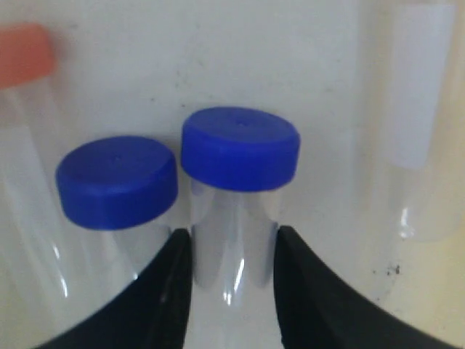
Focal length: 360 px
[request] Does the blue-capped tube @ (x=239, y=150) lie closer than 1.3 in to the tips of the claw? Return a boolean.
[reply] False
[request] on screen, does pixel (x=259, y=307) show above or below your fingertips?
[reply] Below
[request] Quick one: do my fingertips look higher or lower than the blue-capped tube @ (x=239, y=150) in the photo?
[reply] Lower
